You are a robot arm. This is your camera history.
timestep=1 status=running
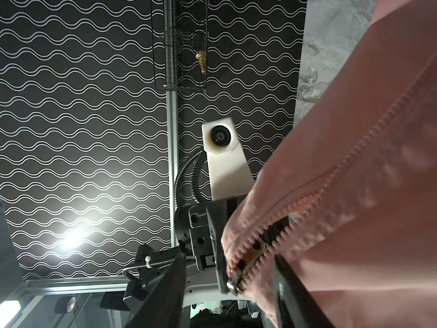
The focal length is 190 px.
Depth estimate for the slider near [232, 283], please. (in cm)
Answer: 11.5 cm.
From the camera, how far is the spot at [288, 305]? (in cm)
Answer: 7.2 cm.
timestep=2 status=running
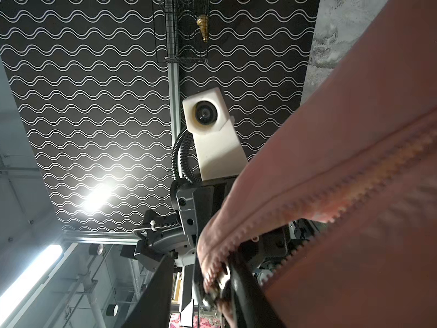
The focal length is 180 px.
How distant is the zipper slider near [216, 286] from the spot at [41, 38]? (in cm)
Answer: 79.6 cm.
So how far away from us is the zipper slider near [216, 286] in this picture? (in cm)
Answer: 10.0 cm.
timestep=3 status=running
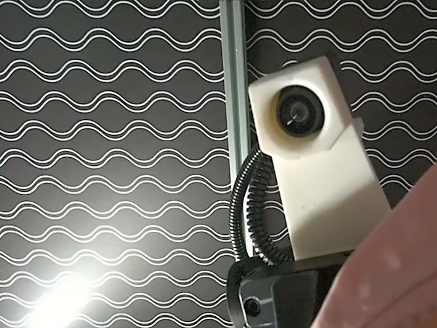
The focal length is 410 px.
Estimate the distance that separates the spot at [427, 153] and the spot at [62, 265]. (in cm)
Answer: 64.1 cm.
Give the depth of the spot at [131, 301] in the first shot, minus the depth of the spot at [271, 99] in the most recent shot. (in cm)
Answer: 19.2 cm.
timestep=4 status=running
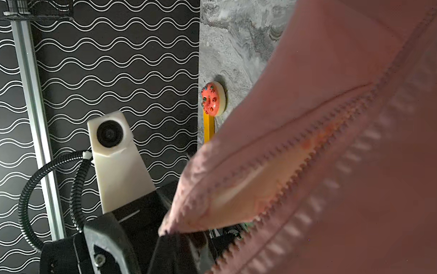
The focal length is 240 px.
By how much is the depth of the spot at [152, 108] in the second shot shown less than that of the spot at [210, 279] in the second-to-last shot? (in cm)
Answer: 13.3 cm.
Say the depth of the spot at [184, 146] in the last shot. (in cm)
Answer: 71.6 cm.
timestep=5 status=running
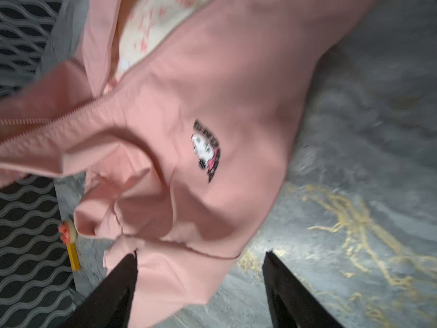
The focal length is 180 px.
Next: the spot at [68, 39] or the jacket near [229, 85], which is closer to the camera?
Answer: The jacket near [229, 85].
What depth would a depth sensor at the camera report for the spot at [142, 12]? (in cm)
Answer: 18.1 cm.
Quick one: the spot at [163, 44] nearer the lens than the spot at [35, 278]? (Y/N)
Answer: Y.
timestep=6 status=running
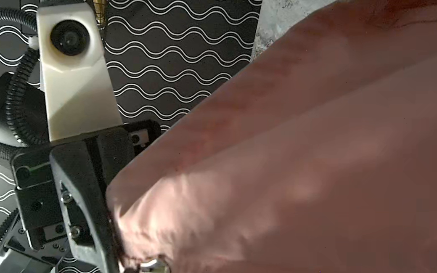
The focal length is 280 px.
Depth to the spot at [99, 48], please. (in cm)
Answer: 15.3 cm.
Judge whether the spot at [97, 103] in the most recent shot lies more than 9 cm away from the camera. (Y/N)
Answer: Y.
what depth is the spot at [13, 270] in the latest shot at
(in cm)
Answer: 26.7 cm.
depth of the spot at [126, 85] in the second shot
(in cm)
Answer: 56.8 cm.
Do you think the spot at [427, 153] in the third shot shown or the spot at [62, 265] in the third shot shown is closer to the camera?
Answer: The spot at [427, 153] in the third shot shown.
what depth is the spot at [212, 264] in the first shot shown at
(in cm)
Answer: 19.1 cm.
